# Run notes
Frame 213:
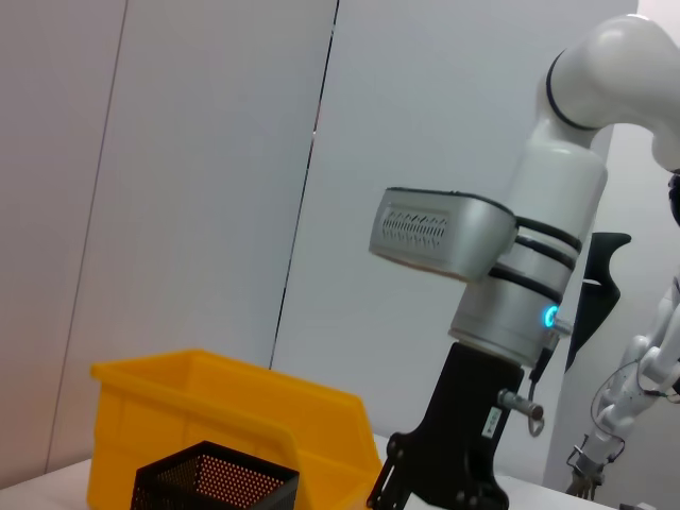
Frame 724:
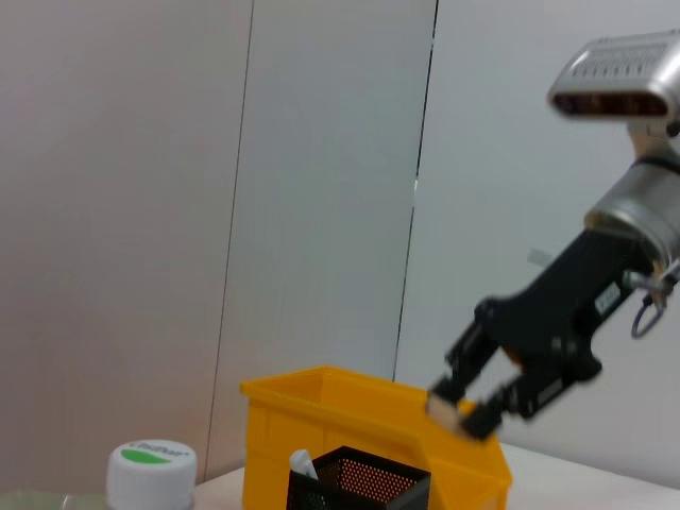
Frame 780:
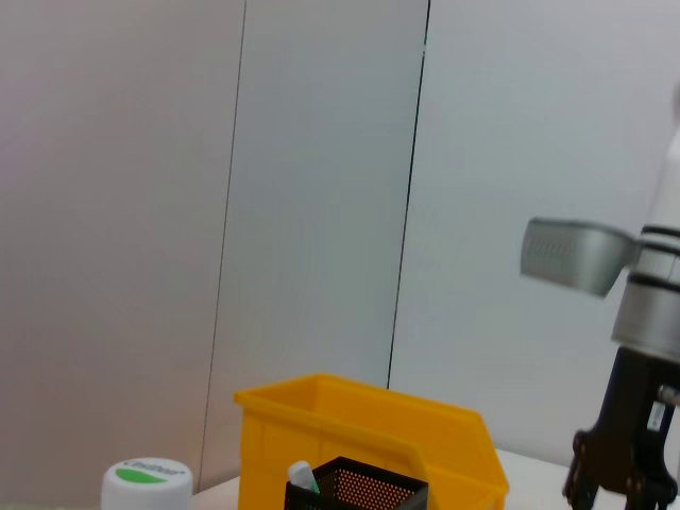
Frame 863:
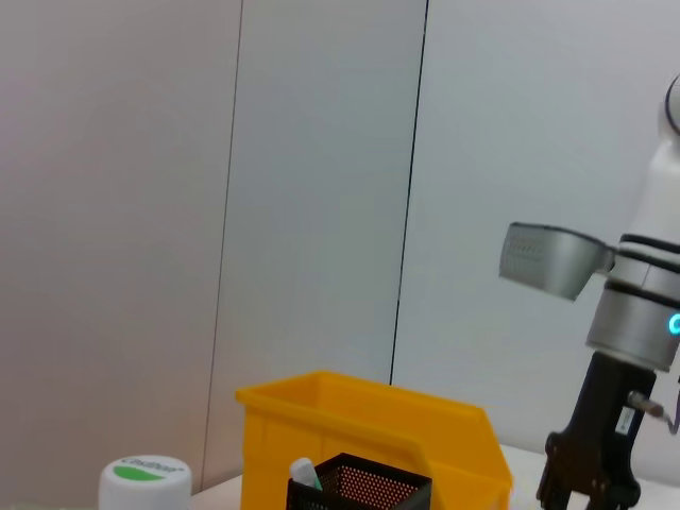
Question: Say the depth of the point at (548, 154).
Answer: The camera is 88.0 cm from the point at (548, 154).

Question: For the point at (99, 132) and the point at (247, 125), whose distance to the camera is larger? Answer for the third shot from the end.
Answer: It would be the point at (247, 125).

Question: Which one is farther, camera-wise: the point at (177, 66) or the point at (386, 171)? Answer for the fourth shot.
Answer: The point at (386, 171) sits farther back.

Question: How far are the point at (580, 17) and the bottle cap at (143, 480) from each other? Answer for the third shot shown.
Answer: That's roughly 85.0 cm.

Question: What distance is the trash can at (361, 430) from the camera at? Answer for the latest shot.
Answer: The depth is 51.0 cm.

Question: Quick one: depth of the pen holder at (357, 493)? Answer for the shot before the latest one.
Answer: The depth is 46.6 cm.

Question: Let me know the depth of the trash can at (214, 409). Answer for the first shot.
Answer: Roughly 47.2 cm.

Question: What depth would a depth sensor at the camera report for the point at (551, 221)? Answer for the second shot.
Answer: Roughly 88.5 cm.

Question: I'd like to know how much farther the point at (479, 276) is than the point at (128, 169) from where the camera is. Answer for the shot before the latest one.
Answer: 38.4 cm.

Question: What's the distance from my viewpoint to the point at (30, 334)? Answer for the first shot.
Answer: Estimated at 54.6 cm.

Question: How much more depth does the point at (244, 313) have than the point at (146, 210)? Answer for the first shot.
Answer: The point at (244, 313) is farther by 21.6 cm.

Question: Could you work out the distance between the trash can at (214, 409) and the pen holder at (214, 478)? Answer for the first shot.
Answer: About 6.1 cm.

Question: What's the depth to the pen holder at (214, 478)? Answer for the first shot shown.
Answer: I'd say 42.2 cm.

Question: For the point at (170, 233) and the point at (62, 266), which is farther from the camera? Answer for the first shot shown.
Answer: The point at (170, 233), by depth.

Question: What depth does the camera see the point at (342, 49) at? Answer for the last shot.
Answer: Around 79.6 cm.

